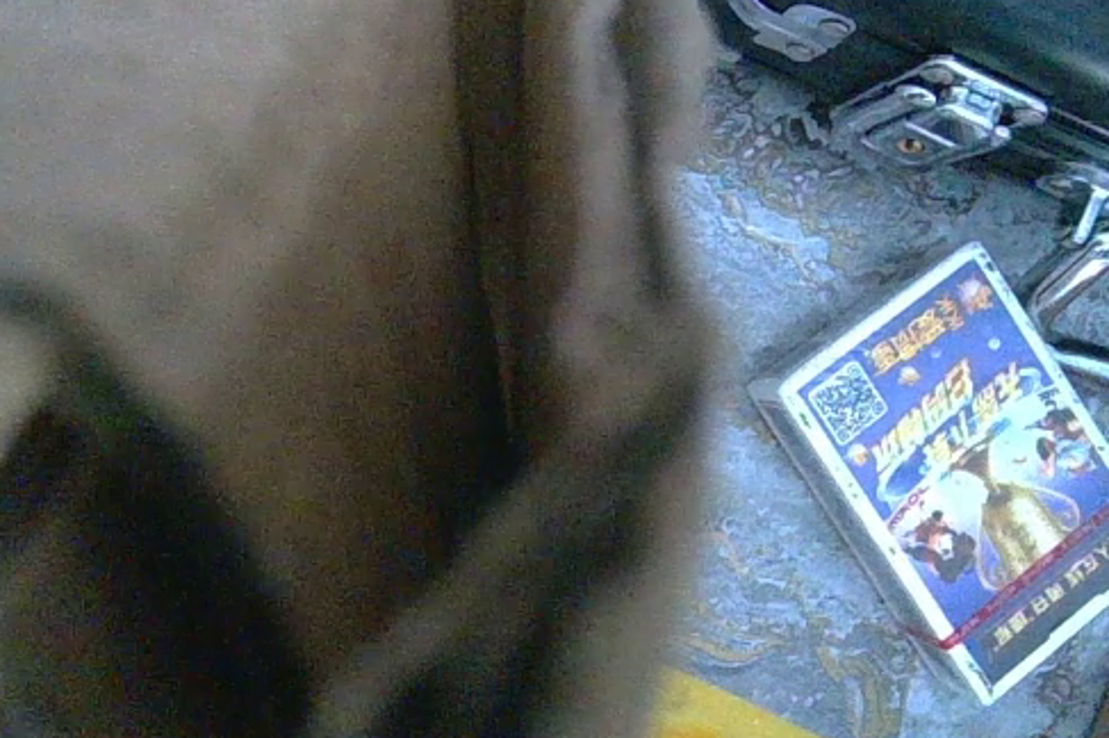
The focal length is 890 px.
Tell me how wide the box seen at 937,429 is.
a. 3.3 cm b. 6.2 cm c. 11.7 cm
b

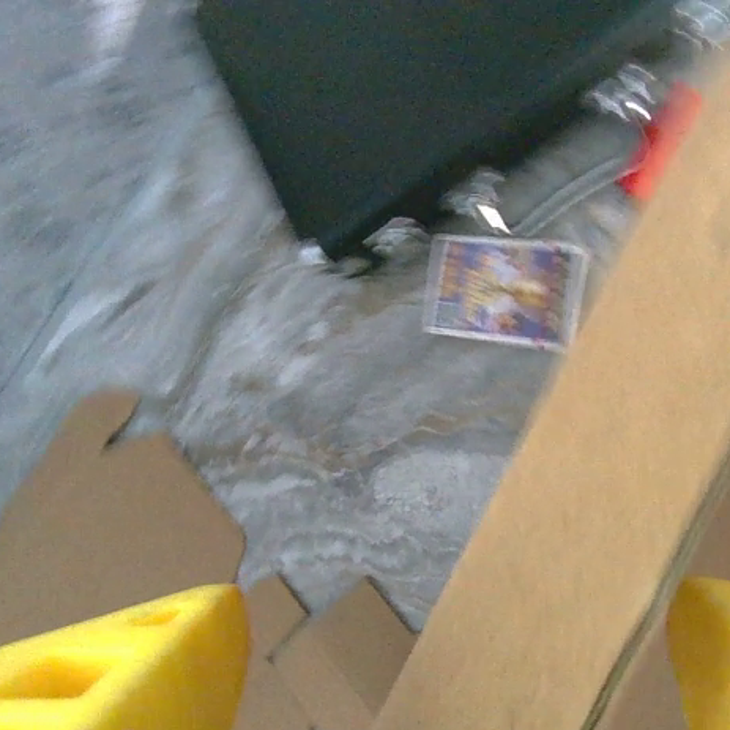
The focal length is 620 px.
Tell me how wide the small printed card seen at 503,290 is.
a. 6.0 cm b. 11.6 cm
a

